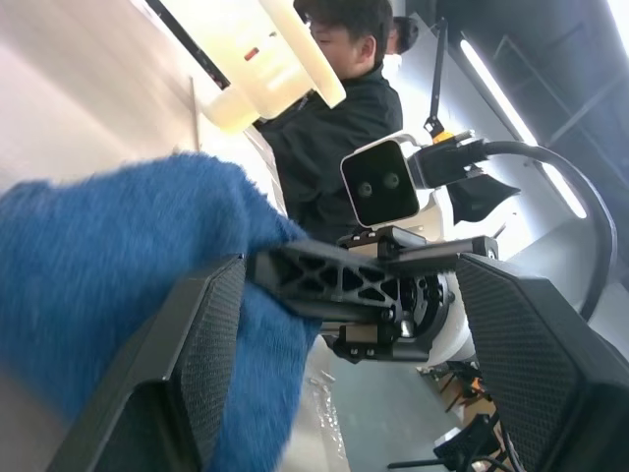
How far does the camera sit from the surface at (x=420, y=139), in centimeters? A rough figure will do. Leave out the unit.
20
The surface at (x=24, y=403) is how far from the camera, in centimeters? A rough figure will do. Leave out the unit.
7
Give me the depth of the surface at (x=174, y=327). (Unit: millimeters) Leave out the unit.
67
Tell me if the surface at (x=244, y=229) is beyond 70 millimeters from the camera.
yes
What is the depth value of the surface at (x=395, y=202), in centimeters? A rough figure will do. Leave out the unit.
19
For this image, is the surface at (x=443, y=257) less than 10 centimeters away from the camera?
no
